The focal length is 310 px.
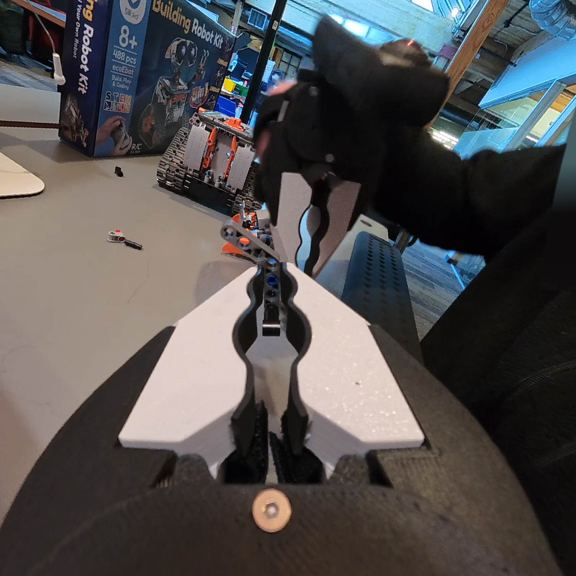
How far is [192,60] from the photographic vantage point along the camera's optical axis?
1.688ft

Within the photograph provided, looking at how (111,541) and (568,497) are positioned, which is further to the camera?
(568,497)

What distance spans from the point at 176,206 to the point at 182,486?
0.418 meters

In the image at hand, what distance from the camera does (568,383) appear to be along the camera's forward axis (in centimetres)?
21.8

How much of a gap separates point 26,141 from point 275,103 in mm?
374

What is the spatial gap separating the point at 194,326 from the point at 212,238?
311 millimetres

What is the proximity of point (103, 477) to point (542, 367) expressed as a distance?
0.949 feet

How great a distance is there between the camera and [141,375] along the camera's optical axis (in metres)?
0.075

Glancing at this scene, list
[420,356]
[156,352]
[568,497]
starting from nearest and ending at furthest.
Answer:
[156,352] → [568,497] → [420,356]

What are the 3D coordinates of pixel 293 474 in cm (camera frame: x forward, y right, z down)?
(17.5, 0.3, 10.9)

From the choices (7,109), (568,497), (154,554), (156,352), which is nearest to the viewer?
(154,554)

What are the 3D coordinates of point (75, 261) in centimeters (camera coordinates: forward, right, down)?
(25.1, -18.1, -2.2)

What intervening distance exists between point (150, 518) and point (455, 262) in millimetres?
4963

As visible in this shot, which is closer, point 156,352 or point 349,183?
point 156,352

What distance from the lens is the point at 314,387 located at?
2.93 inches

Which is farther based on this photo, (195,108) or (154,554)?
(195,108)

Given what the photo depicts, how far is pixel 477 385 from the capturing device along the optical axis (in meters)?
0.269

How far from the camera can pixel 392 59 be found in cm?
13.8

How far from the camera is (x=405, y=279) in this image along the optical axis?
520mm

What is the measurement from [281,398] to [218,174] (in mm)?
343

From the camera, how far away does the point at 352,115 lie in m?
0.219

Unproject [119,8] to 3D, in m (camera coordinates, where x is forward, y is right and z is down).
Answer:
(0.357, -0.197, -0.323)

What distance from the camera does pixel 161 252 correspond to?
0.316 metres
